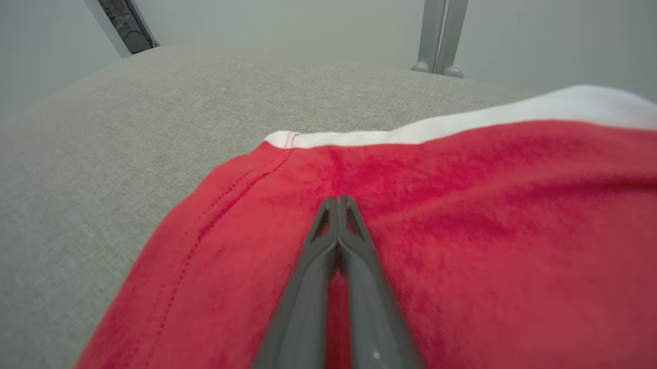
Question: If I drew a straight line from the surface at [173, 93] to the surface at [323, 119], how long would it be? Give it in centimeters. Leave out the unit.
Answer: 17.8

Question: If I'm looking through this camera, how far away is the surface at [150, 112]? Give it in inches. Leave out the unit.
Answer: 9.4

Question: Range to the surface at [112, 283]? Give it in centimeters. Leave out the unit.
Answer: 12.6

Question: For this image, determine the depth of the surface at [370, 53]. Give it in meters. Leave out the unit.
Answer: 0.591

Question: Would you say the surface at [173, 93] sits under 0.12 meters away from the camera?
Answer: no

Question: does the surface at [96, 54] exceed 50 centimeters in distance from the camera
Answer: yes

